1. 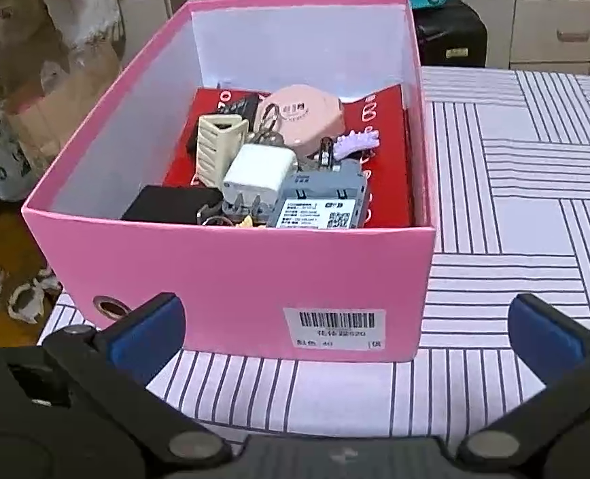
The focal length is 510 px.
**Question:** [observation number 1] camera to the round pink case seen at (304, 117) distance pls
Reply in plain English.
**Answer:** About 39.3 cm from the camera.

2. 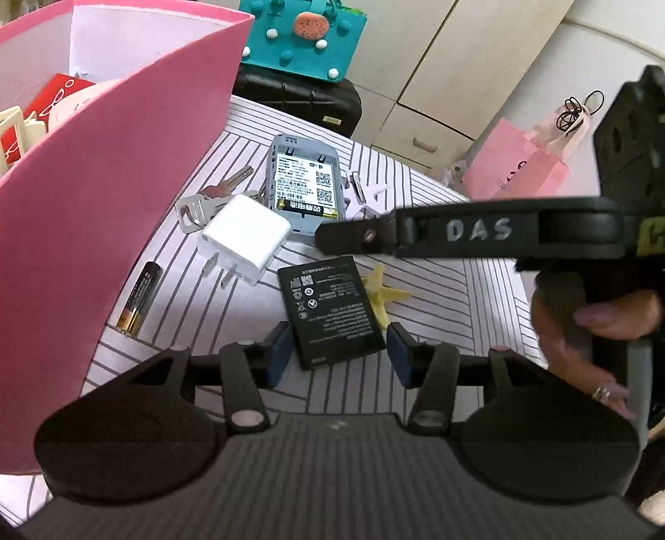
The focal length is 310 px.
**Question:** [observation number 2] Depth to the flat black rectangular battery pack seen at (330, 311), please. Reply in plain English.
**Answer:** Maybe 17.1 cm.

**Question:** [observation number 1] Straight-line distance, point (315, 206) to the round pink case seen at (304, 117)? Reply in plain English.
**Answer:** Looks like 10.4 cm.

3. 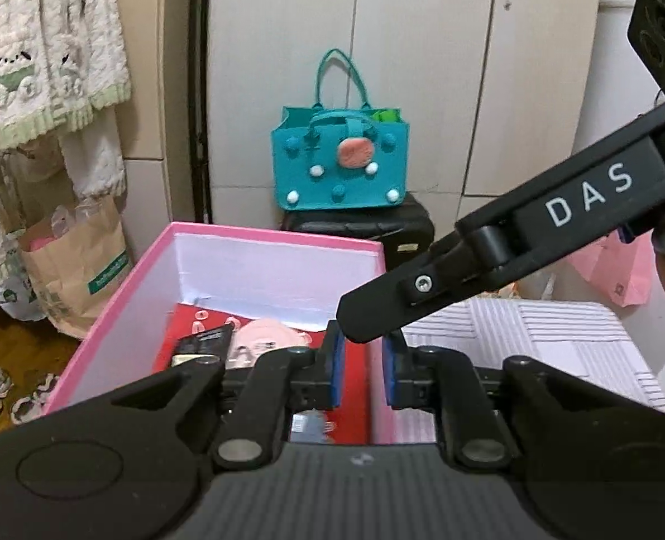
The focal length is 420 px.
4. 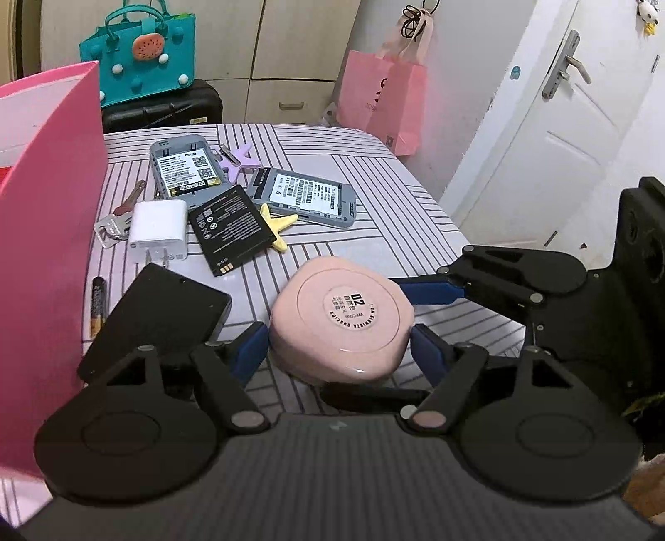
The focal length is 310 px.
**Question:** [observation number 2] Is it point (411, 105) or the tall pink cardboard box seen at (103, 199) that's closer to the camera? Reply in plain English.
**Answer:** The tall pink cardboard box seen at (103, 199) is closer to the camera.

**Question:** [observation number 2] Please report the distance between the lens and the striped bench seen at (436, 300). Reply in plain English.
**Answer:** Roughly 23.6 cm from the viewpoint.

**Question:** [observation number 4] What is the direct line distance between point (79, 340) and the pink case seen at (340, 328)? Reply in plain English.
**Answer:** Approximately 15.5 cm.

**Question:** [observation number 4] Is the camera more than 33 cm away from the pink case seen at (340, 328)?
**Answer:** no

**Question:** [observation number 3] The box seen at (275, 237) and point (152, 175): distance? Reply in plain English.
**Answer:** Straight line: 96.0 cm.

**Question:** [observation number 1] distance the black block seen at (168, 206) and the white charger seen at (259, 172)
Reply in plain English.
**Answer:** Around 6.9 cm.

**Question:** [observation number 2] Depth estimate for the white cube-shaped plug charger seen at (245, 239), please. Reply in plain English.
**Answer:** Close to 16.9 cm.

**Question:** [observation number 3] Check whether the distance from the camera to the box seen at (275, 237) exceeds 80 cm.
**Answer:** no

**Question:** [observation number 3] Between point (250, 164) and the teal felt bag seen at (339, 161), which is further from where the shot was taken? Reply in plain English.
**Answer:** Point (250, 164) lies farther out.

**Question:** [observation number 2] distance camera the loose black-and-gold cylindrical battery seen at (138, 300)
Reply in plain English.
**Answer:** That's 13.6 cm.

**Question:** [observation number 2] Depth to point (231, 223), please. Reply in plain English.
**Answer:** Estimated at 17.0 cm.

